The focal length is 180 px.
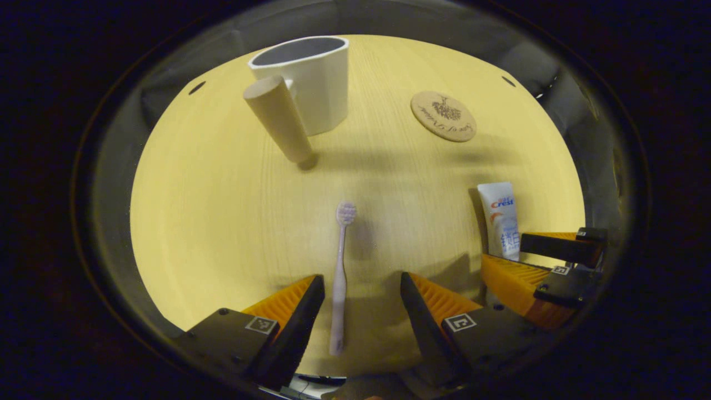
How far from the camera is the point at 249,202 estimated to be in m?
0.151

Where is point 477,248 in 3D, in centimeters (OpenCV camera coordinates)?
(13.0, 5.4, 15.1)

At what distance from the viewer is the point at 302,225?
0.491 ft

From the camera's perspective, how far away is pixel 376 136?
16.9cm

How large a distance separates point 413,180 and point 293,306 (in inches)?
6.06

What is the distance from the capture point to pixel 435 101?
0.593 ft

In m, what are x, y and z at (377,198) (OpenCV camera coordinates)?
(0.020, -0.005, 0.157)

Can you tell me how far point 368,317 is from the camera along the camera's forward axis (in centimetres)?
13.5

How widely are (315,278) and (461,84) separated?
39.1cm

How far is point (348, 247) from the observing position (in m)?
0.148

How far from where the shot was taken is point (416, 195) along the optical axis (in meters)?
0.159

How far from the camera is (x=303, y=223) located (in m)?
0.150

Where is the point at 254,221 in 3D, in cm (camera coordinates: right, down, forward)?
(-9.6, 2.0, 14.8)

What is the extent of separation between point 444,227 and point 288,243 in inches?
5.73

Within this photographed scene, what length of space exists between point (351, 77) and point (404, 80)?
7.8cm

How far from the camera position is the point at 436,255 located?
5.84 inches

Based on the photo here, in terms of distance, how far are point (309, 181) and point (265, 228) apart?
0.065 metres

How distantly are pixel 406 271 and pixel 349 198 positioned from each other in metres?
0.091
